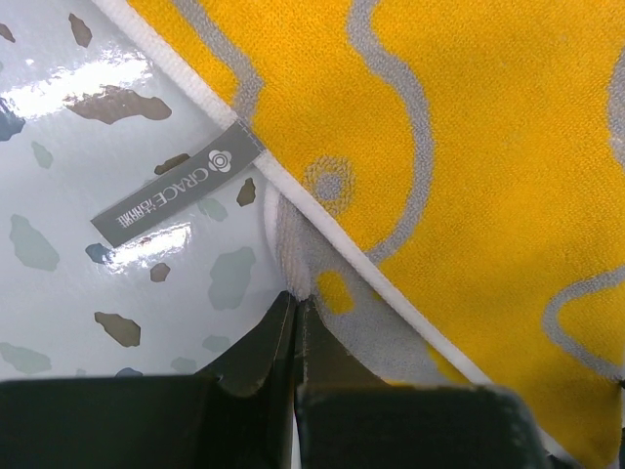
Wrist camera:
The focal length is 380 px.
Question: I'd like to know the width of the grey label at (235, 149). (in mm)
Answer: 13 millimetres.

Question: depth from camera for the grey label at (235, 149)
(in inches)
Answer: 5.0 inches.

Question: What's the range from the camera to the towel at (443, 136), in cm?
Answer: 13.2 centimetres.

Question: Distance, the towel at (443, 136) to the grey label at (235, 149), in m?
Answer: 0.072 metres.

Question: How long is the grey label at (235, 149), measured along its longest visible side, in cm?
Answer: 6.3 centimetres.

